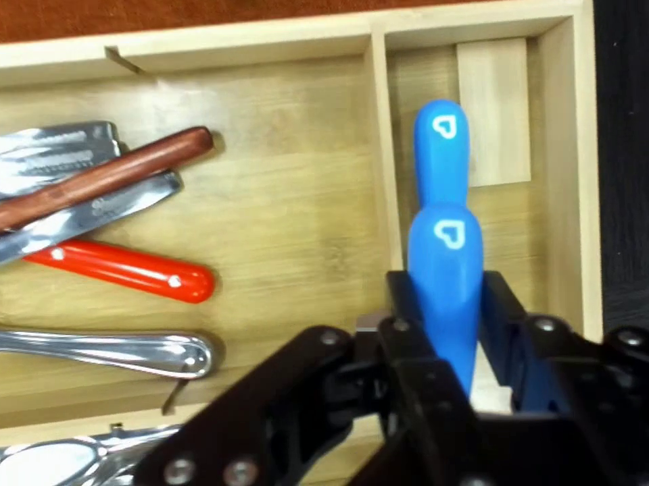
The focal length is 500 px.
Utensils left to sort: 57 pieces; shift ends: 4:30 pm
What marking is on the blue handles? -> a white heart outline
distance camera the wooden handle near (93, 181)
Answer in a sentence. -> The wooden handle near (93, 181) lies at roughly 22.2 centimetres from the camera.
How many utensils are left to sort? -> 57 pieces
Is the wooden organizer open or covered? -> The wooden organizer is open at the top.
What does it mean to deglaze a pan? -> loosening browned bits with liquid
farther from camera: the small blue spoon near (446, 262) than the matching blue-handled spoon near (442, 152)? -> no
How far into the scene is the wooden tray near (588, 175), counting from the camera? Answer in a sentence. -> The estimated depth of the wooden tray near (588, 175) from the camera is 19.8 centimetres.
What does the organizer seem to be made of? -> light wood, possibly bamboo
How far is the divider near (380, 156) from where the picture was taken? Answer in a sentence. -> The image puts the divider near (380, 156) at a depth of 20.4 centimetres.
